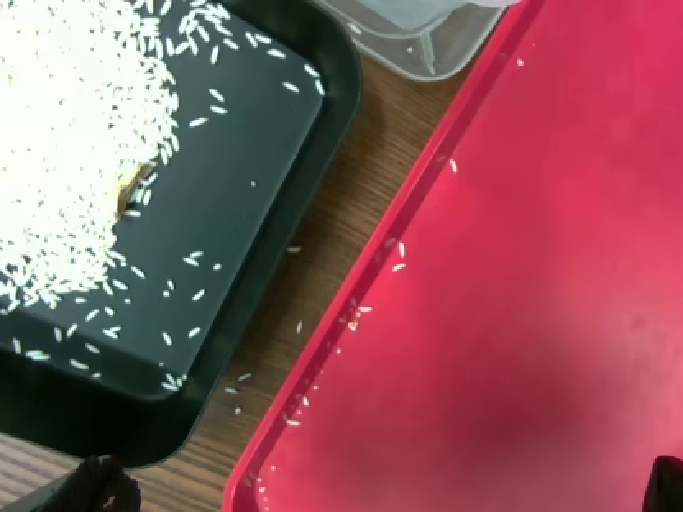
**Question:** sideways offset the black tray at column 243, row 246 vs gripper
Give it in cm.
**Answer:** left by 6.3 centimeters

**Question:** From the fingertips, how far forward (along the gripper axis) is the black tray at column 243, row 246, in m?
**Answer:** 0.146 meters

